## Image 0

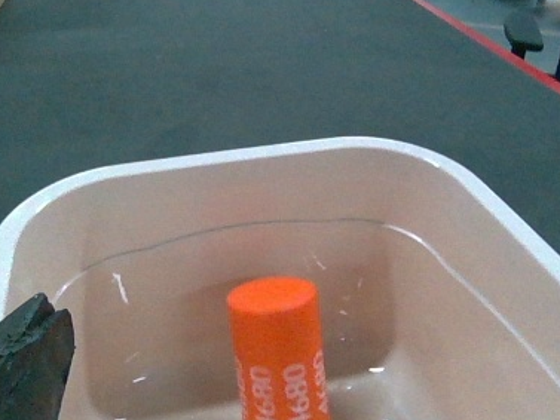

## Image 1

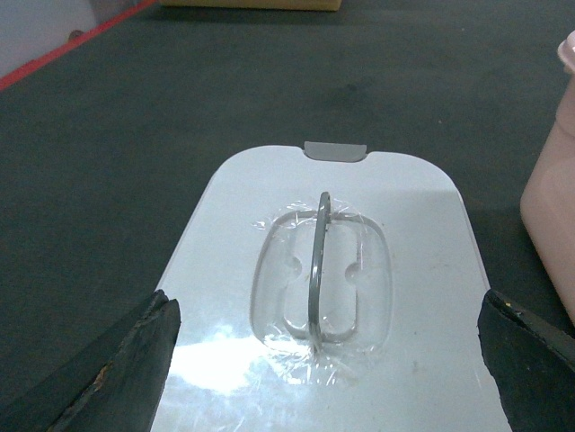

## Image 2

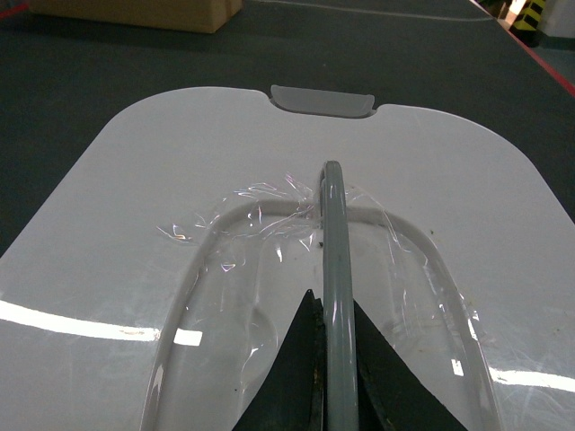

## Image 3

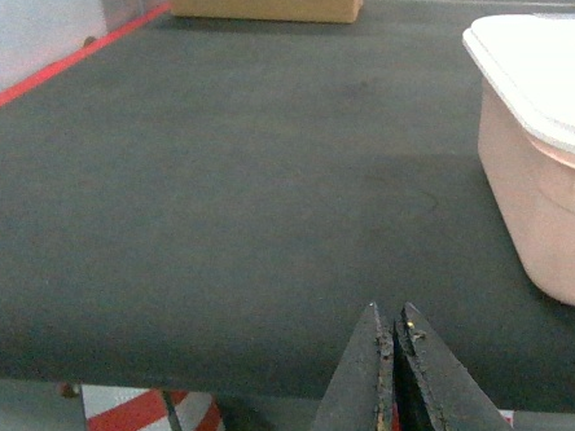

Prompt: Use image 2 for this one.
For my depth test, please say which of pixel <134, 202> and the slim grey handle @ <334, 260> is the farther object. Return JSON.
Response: {"value": "pixel <134, 202>"}

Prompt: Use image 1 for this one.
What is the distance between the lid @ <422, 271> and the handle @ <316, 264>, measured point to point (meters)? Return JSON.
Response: {"value_m": 0.077}

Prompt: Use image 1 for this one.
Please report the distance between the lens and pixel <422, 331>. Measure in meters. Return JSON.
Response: {"value_m": 0.214}

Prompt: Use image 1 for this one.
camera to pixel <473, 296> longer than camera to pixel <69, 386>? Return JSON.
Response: {"value": true}

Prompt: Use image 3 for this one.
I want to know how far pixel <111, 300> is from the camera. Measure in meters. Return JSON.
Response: {"value_m": 0.456}

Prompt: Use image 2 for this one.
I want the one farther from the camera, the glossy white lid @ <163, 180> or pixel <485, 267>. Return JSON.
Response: {"value": "glossy white lid @ <163, 180>"}

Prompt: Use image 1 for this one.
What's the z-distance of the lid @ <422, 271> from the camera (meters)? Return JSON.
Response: {"value_m": 0.245}

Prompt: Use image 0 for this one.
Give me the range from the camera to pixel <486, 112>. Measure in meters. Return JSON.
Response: {"value_m": 0.740}

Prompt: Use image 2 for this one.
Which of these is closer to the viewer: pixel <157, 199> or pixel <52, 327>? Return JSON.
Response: {"value": "pixel <52, 327>"}

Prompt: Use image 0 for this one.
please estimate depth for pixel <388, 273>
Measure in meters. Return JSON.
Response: {"value_m": 0.364}

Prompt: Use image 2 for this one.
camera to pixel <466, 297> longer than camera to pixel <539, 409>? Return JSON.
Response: {"value": true}

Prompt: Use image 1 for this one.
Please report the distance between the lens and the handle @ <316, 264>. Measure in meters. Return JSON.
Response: {"value_m": 0.221}

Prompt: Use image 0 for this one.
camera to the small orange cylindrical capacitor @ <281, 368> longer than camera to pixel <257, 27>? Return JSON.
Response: {"value": false}

